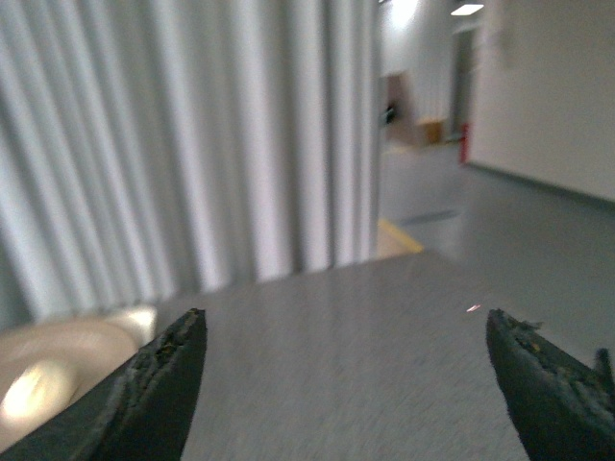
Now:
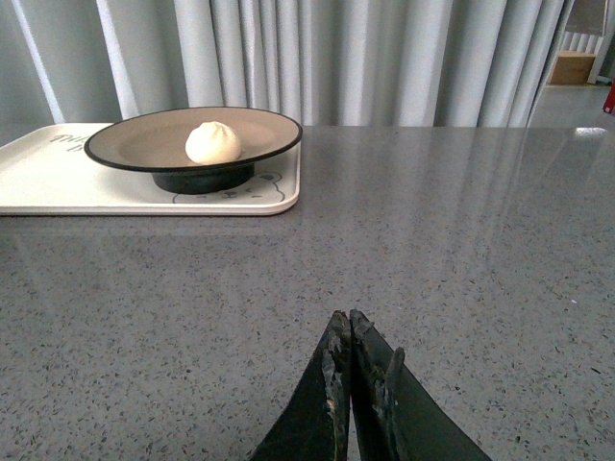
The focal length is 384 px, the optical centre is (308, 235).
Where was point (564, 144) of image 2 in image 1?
[402, 280]
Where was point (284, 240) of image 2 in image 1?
out of view
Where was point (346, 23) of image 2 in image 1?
[185, 204]
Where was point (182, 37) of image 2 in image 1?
[8, 243]
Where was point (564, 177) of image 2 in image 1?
[400, 330]
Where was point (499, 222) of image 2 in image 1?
[340, 420]
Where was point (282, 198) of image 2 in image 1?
hidden
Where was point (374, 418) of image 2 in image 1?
on the gripper
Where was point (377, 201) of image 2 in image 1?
[225, 416]
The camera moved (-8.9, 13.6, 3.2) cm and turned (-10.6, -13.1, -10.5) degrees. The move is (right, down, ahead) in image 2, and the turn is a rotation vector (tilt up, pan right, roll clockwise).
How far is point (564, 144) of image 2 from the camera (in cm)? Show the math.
In image 1: (402, 280)
Lens distortion: small
Corrected for the turn = (402, 280) rotated by (10.6, 13.1, 10.5) degrees = (497, 236)
Parallax in y = 236 - 144 = 92 px
Pixels from centre = 236 - 235 = 1 px
Depth = (focal length * move down - pixels from centre * move ahead) / parallax = (384 * 13.6 - 1 * 3.2) / 92 = (5222.4 - 3.2) / 92 = 5219.2 / 92 = 56.7 cm
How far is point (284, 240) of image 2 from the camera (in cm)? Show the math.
In image 1: out of view, so can't triangulate
Depth: about 33.1 cm
